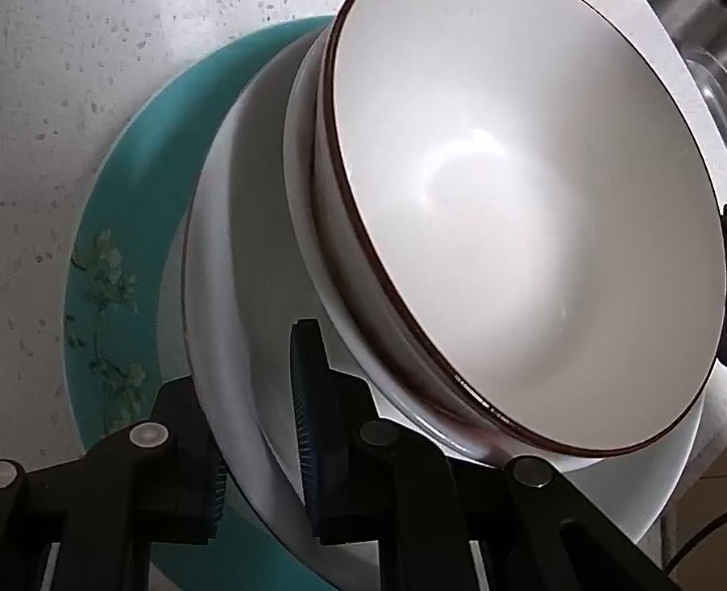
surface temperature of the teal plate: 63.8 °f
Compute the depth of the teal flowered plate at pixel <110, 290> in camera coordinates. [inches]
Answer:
5.5
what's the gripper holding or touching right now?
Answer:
looks like the edge of a white dish
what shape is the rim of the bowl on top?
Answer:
the rim of the top bowl is round.
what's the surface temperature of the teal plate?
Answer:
the teal plate's surface temperature is 63.8 °f.
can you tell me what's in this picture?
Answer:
a black gripper is reaching over a stack of white dishes with a dark-rimmed bowl on top and a teal floral plate underneath, all on a speckled surface.
